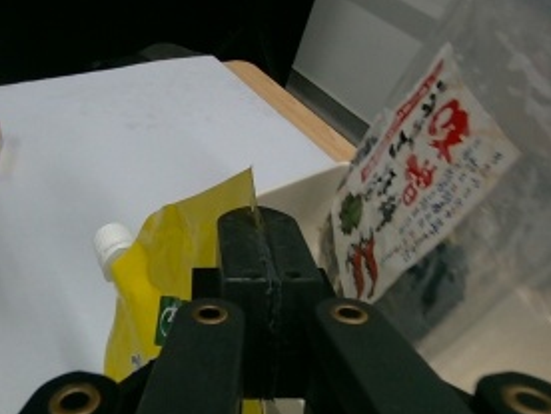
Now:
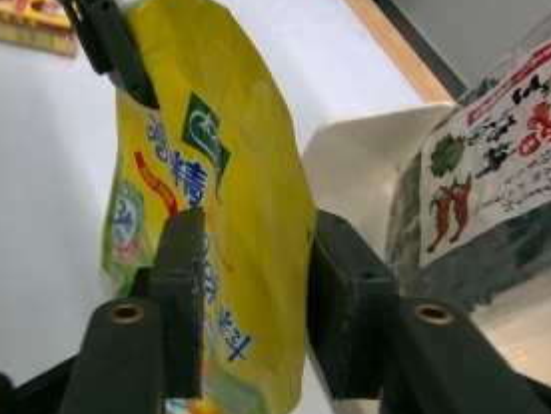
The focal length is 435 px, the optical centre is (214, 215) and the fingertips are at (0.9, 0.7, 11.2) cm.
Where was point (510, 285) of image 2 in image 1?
[422, 333]
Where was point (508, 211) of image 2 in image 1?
[406, 259]
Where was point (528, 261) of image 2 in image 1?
[430, 306]
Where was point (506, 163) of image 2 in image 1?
[396, 213]
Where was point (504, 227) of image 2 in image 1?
[406, 276]
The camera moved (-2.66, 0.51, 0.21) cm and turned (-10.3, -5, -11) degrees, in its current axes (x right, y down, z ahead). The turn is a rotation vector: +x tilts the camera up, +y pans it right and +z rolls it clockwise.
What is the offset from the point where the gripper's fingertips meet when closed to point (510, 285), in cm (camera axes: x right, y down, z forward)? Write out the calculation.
Match in image 1: (422, 333)
Lens distortion: small
Without the rotation = (422, 333) rotated by (10.3, 5, 11) degrees = (441, 297)
Shift in x = 441 - 510 = -69 px
Pixels from centre = 441 - 214 = 227 px
Depth = (focal length * move right - pixels from centre * move ahead) / shift = (435 * (-2.66) - 227 * 0.21) / (-69) = (-1157.1 - 47.67) / (-69) = -1204.77 / (-69) = 17.5 cm
Right of the camera = (x - centre x) * depth / focal length = (510 - 214) * 17.5 / 435 = 11.9 cm
Down from the camera = (y - centre y) * depth / focal length = (285 - 215) * 17.5 / 435 = 2.8 cm
From the fingertips = (right, down, depth) - fingertips = (11.9, 2.8, 17.5) - (0.9, 0.7, 11.2) = (11.0, 2.1, 6.3) cm
Between the fingers? no
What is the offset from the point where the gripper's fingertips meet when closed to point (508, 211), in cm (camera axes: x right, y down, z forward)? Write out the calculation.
Match in image 1: (406, 259)
Lens distortion: small
Without the rotation = (406, 259) rotated by (10.3, 5, 11) degrees = (446, 222)
Shift in x = 446 - 508 = -62 px
Pixels from centre = 446 - 214 = 232 px
Depth = (focal length * move right - pixels from centre * move ahead) / shift = (435 * (-2.66) - 232 * 0.21) / (-62) = (-1157.1 - 48.72) / (-62) = -1205.82 / (-62) = 19.4 cm
Right of the camera = (x - centre x) * depth / focal length = (508 - 214) * 19.4 / 435 = 13.1 cm
Down from the camera = (y - centre y) * depth / focal length = (211 - 215) * 19.4 / 435 = -0.2 cm
From the fingertips = (right, down, depth) - fingertips = (13.1, -0.2, 19.4) - (0.9, 0.7, 11.2) = (12.2, -0.9, 8.2) cm
Between the fingers? no
